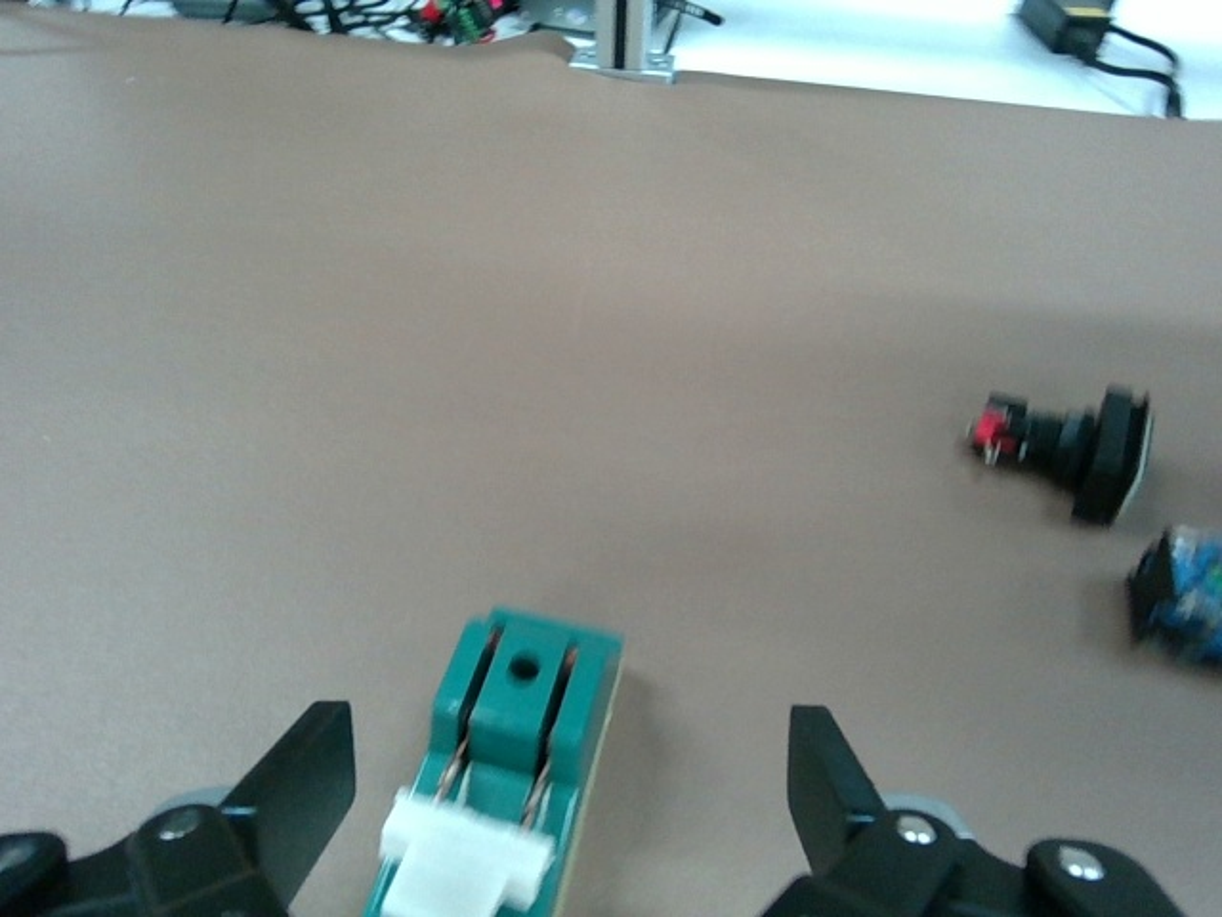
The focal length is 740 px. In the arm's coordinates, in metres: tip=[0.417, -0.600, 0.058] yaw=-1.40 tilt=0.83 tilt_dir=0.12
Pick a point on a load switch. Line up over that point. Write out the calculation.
Load switch: pixel (508, 755)
Spot straight below the gripper: (572, 803)
Error right in the image ≈ -0.017 m
Error up in the image ≈ 0.010 m
Image right, in the arm's axes = (cos(yaw), sin(yaw)) = (cos(-1.40), sin(-1.40)) = (0.170, -0.985)
Image up, in the arm's axes = (-sin(yaw), cos(yaw)) = (0.985, 0.170)
Move = error right × image right + error up × image up = -0.017 × (0.170, -0.985) + 0.010 × (0.985, 0.170) = (0.007, 0.018) m
Target = tip + move = (0.417, -0.600) + (0.007, 0.018) = (0.424, -0.582) m
Distance to move = √(0.007² + 0.018²) = 0.019 m
Lined up before the move (within 0.02 m)? 0.019 < 0.02, so yes
